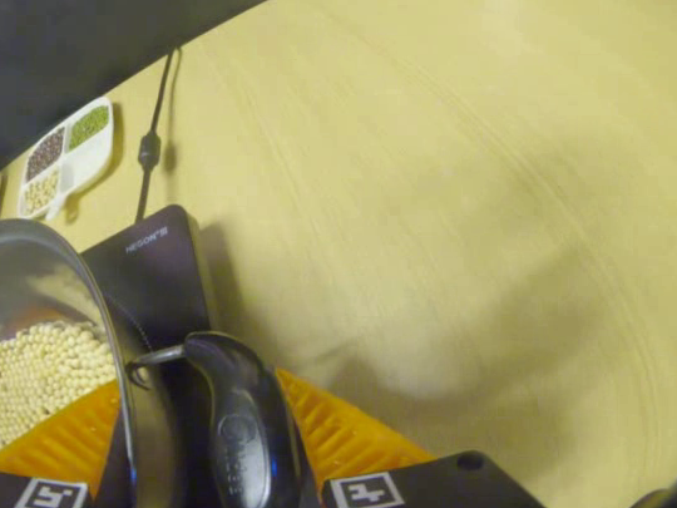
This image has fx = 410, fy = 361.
Which has the larger distance to the camera, pixel (434, 386) or pixel (251, 186)?
pixel (251, 186)
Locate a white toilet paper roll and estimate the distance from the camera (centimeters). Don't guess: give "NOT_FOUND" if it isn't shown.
NOT_FOUND
Tell me the distance from the viewpoint to pixel (463, 62). In centimeters, please. Number only.
28.7
Given pixel (176, 70) and the table at pixel (498, 169), return the one closer to the camera. Don't guess: give "NOT_FOUND" if it isn't shown.
table at pixel (498, 169)
